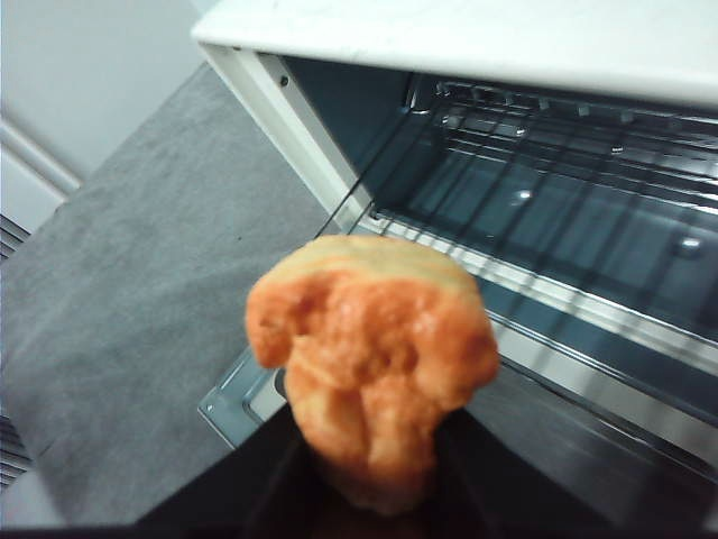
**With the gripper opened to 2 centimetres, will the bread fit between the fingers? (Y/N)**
N.

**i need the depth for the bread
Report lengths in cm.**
It's roughly 8.3 centimetres from the lens.

